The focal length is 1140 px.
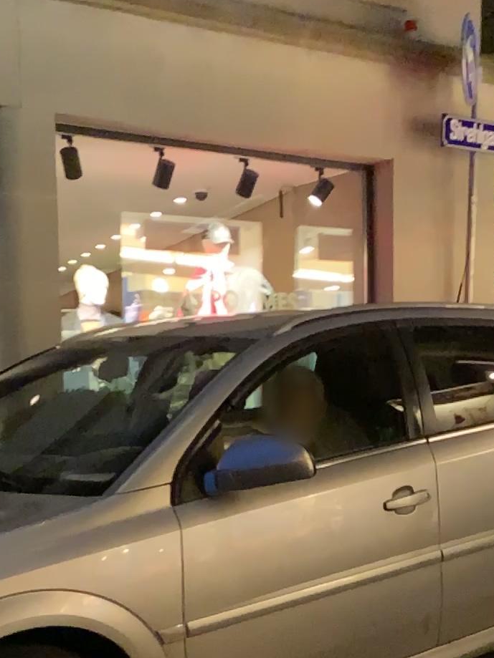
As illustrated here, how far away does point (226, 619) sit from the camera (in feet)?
9.82

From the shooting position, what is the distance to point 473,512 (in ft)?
12.4

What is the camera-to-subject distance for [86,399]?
351cm

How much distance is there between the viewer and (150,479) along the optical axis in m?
2.95

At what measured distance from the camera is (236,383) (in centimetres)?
324

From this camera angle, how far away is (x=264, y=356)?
3.36 metres

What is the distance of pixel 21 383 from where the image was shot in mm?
3950

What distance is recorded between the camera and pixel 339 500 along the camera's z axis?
330 centimetres

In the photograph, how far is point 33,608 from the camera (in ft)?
8.47
